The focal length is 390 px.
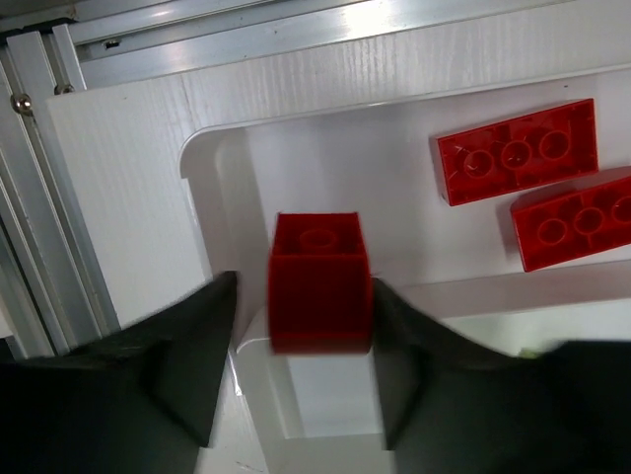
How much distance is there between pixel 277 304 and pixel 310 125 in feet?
0.35

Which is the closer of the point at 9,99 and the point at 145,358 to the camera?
the point at 145,358

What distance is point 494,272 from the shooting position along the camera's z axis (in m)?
0.21

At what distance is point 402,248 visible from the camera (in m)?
0.21

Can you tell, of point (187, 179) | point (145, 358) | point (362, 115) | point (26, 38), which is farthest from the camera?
point (26, 38)

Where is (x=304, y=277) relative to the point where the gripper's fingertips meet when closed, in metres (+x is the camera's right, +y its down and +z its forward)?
(0.003, -0.005, -0.028)

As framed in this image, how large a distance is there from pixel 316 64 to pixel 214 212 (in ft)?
0.29

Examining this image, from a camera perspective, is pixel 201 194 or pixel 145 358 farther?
pixel 201 194

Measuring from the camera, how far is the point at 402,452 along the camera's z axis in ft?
0.29

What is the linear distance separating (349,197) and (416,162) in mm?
38

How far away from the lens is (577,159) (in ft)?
0.54

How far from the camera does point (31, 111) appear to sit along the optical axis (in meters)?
0.23

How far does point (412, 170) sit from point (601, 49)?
0.10 meters

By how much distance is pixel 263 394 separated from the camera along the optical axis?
9.14 inches

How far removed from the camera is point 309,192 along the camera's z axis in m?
0.20

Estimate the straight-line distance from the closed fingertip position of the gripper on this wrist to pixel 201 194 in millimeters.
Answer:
68

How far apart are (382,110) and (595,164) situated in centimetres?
9.6

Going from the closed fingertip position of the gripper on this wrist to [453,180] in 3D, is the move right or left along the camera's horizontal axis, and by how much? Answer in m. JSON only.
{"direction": "right", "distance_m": 0.068}

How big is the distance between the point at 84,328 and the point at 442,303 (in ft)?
0.77

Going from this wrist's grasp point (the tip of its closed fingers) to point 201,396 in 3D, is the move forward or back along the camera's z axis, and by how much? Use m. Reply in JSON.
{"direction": "back", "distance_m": 0.042}

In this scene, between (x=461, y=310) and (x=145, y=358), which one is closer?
(x=145, y=358)

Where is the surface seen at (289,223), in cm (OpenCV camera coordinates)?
(-1.0, -0.6, 14.6)

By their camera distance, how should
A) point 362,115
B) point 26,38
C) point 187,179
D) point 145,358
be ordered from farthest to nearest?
point 26,38 → point 362,115 → point 187,179 → point 145,358

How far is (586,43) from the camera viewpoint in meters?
0.17

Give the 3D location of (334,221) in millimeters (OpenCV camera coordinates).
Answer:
(7, -7, 146)

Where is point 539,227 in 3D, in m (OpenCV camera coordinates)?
(0.102, -0.006, 0.175)

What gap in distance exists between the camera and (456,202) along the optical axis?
17.6 centimetres
